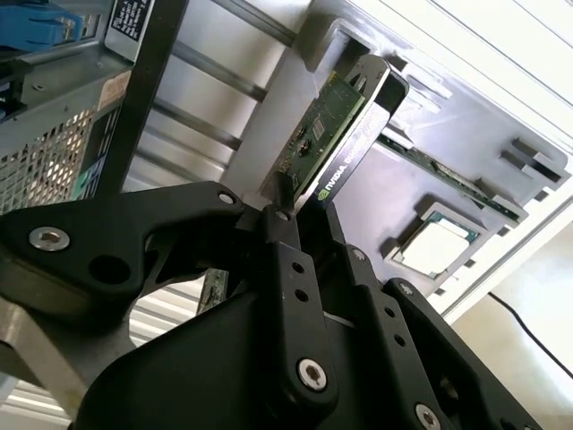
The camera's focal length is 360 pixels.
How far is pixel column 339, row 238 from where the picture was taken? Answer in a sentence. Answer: The camera is 5.1 inches from pixel column 339, row 238.
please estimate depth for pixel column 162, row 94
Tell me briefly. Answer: Looks like 9.2 inches.
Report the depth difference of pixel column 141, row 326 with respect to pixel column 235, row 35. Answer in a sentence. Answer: It's 5.4 inches deeper.
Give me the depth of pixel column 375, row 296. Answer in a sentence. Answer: I'd say 3.7 inches.
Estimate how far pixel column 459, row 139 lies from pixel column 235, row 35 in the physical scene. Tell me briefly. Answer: Around 6.5 inches.
